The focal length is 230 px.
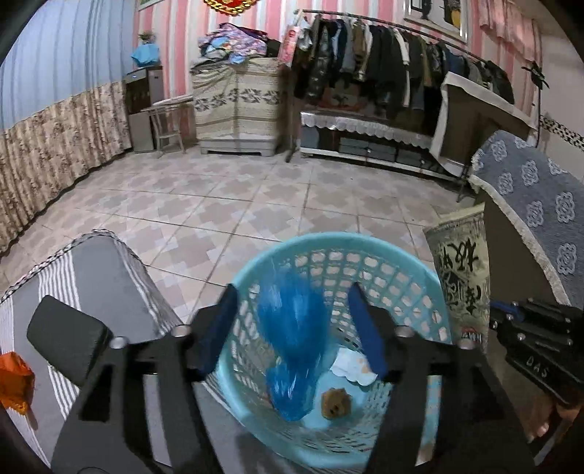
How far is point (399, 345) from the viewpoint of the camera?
6.8 cm

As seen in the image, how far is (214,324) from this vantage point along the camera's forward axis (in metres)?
0.079

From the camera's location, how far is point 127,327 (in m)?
0.169

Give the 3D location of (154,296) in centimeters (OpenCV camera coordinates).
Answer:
(-17.0, 8.0, 23.3)

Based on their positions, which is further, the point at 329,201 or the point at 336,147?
the point at 336,147

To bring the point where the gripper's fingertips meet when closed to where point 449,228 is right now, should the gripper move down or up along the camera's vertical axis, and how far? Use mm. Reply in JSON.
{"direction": "up", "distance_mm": 37}

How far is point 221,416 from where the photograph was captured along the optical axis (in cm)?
12.2

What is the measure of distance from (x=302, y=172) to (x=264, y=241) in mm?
801

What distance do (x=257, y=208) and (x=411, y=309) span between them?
1053 mm

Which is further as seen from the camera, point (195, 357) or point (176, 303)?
point (176, 303)

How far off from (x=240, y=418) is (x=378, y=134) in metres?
1.939

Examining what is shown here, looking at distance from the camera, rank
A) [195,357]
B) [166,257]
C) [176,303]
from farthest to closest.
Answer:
[166,257], [176,303], [195,357]

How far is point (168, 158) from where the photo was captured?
73.44 inches

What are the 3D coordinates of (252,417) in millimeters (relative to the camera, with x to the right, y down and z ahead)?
(-26, 125, 111)

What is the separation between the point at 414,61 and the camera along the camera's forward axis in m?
1.103

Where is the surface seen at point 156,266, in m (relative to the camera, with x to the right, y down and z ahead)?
(-0.583, 0.151, 0.840)

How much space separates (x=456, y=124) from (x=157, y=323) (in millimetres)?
1959

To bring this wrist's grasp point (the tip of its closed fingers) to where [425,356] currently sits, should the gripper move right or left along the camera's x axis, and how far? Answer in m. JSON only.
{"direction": "right", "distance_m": 0.047}

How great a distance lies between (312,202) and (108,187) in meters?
1.709

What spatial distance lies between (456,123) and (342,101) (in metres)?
1.061

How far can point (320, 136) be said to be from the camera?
176.4cm

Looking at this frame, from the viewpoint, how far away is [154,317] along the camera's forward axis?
19.2cm

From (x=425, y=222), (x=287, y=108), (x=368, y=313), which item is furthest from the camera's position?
(x=287, y=108)

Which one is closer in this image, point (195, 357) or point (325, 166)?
point (195, 357)

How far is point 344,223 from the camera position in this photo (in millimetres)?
1148

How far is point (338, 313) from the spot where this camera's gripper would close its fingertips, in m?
0.238

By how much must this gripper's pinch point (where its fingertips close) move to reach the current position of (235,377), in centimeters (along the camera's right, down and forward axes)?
(-4.3, 7.7, 1.2)
